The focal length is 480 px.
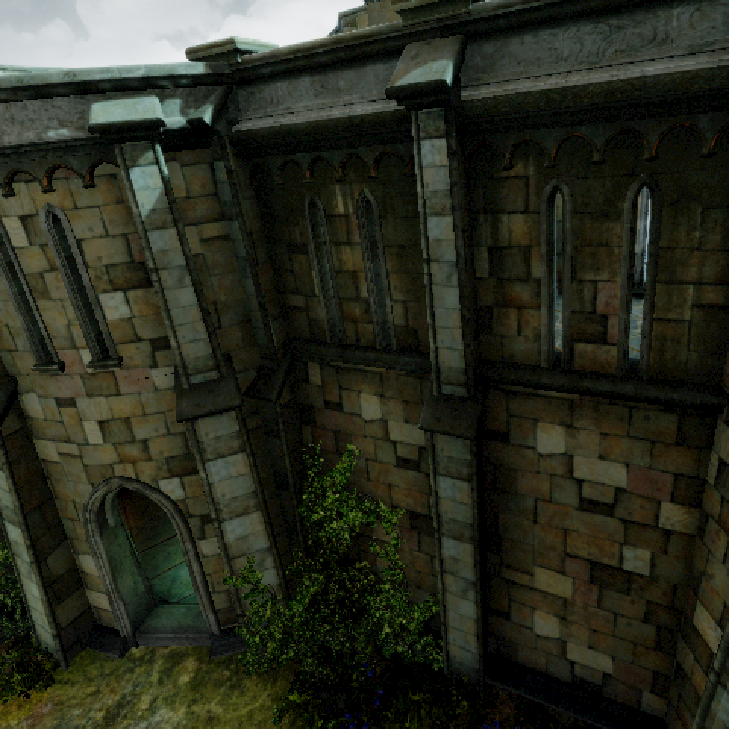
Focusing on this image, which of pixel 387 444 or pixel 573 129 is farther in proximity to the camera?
pixel 387 444

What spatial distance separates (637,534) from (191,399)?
7121 mm

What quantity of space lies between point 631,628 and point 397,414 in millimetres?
4797

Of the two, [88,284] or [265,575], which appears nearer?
[88,284]

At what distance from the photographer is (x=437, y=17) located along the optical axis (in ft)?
16.6

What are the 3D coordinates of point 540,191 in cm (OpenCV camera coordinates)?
(216, -213, 561)

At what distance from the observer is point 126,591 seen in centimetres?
1079

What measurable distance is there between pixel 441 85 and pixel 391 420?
17.3 ft

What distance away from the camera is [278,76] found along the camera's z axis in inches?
262

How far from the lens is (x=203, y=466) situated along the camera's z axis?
8715 mm

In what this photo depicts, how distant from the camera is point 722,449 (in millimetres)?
5631

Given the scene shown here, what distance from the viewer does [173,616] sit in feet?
36.9

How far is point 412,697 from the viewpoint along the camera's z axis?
29.1ft

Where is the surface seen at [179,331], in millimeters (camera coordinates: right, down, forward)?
(-2913, -567, 8064)

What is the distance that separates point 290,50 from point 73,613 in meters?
11.3

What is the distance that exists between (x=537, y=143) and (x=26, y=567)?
11.7 metres

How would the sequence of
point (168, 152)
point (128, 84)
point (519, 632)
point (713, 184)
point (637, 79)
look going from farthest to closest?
point (519, 632)
point (168, 152)
point (128, 84)
point (713, 184)
point (637, 79)

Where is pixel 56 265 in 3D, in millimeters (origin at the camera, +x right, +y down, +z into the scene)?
(-4633, -1534, 7772)

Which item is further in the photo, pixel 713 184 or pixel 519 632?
pixel 519 632

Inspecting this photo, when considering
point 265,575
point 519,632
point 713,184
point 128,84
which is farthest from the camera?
point 265,575

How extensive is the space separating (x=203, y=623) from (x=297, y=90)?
10379mm

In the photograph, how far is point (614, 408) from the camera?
248 inches

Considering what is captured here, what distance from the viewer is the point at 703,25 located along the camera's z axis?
13.3 feet
